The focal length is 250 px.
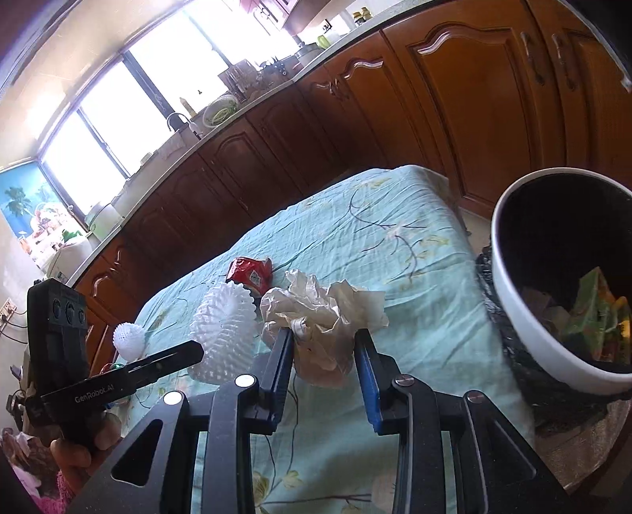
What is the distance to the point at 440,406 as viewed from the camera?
0.202 ft

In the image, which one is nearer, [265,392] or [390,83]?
[265,392]

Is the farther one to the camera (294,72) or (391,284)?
(294,72)

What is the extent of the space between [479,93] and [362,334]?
2.086 ft

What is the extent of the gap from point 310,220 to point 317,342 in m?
0.281

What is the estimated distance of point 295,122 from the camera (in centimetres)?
134.2

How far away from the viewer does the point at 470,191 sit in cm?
69.9

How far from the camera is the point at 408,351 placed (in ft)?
0.506

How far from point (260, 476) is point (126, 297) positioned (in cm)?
125.7

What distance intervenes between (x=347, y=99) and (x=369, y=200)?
2.923 ft

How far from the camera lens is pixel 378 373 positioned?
0.264ft

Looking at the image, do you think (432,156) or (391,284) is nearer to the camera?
(391,284)

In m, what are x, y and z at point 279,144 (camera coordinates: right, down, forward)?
(-0.228, -0.690, 1.382)

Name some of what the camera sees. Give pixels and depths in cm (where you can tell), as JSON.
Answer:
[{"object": "crumpled tissue", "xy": [320, 317], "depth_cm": 11.4}, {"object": "white bin", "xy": [555, 285]}]

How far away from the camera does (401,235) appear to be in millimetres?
239

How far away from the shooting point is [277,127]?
1.324m

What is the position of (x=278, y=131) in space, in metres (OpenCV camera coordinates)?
(-0.231, -0.764, 1.341)

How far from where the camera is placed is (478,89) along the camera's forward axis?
381 mm
